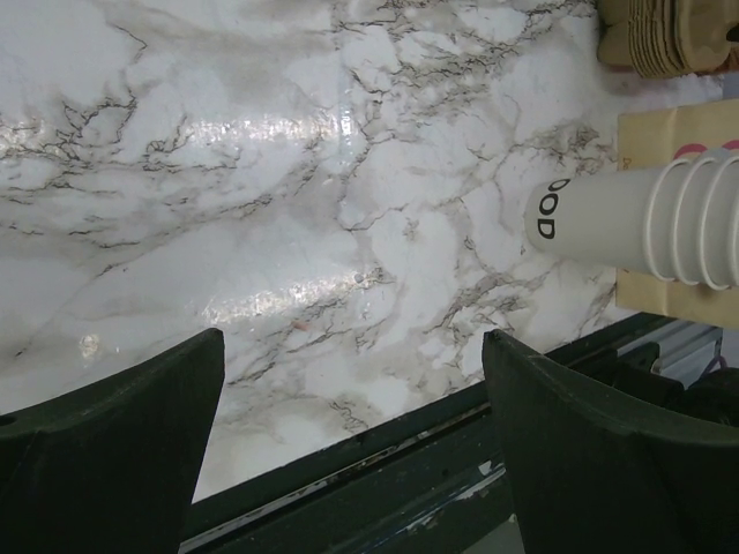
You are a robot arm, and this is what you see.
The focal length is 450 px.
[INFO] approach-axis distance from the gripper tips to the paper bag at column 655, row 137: 31 cm.
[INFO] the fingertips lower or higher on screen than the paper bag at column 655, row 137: Lower.
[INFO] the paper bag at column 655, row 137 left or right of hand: Right.
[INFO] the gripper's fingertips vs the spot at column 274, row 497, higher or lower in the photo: Higher.
